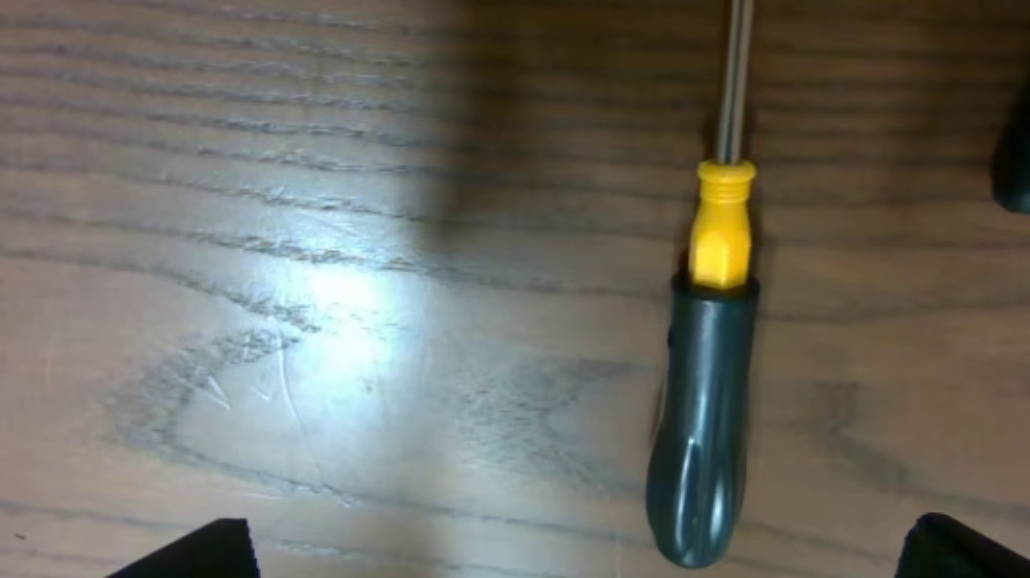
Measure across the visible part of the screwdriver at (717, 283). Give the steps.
Physical span ≈ 1.7 cm
Opposite edges: (673, 280), (758, 287)
Span in the image = √((758 - 673)² + (287 - 280)²) = 85 px
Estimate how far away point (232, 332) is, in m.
0.144
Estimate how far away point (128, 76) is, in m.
0.117
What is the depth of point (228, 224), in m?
0.131
